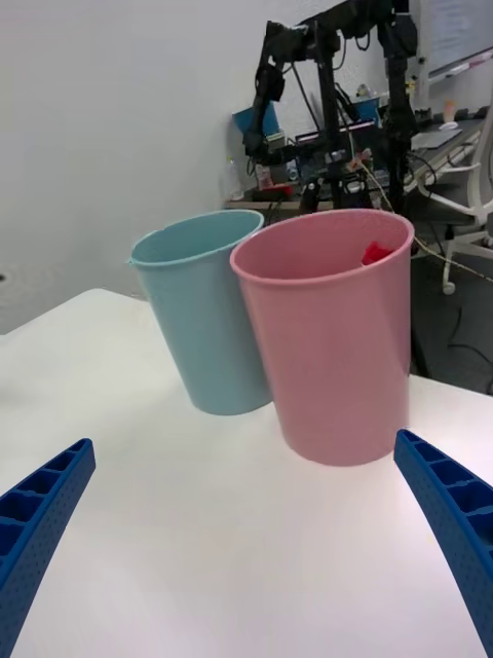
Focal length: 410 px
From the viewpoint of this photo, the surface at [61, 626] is 34.5 centimetres away.
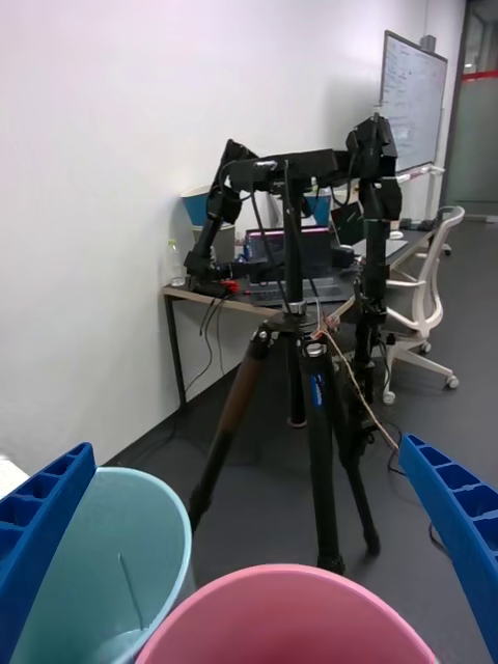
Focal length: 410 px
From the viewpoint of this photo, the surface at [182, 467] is 175.1 centimetres away.
